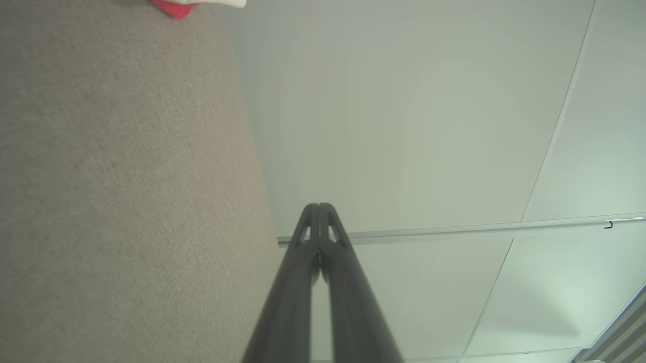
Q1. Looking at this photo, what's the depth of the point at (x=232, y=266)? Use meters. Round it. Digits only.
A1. 0.31

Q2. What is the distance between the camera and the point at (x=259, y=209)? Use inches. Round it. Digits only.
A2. 18

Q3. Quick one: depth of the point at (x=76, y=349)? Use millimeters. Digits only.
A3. 130

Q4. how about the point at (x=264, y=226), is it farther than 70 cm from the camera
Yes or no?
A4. no

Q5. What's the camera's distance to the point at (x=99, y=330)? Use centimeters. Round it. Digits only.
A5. 14

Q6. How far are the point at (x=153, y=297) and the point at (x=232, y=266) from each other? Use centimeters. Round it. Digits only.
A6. 12

